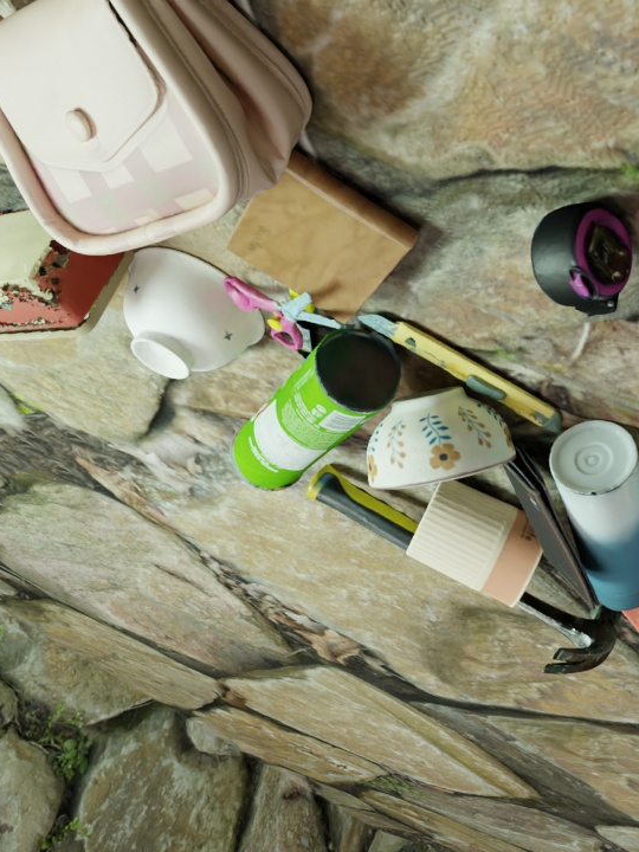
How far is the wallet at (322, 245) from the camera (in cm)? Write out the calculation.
Edges: (253, 197), (382, 283)
Actual size ≈ 10.1 cm
Size in the image = √((382 − 253)² + (283 − 197)²) = 155 px
Focal length ≈ 1090 px
Distance from the camera = focal length × actual size ÷ size in the image = 1090 × 10.1 ÷ 155 = 71.0 cm
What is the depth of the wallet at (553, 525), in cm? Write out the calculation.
Edges: (516, 448), (593, 617)
Actual size ≈ 14.7 cm
Size in the image = √((593 − 516)² + (617 − 448)²) = 186 px
Distance from the camera = focal length × actual size ÷ size in the image = 1090 × 14.7 ÷ 186 = 86.1 cm
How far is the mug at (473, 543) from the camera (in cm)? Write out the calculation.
Edges: (423, 513), (536, 568)
Actual size ≈ 11.3 cm
Size in the image = √((536 − 423)² + (568 − 513)²) = 126 px
Distance from the camera = focal length × actual size ÷ size in the image = 1090 × 11.3 ÷ 126 = 97.8 cm
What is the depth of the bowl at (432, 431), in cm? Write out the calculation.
Edges: (366, 464), (509, 427)
Actual size ≈ 11.1 cm
Size in the image = √((509 − 366)² + (464 − 427)²) = 148 px
Distance from the camera = focal length × actual size ÷ size in the image = 1090 × 11.1 ÷ 148 = 81.8 cm
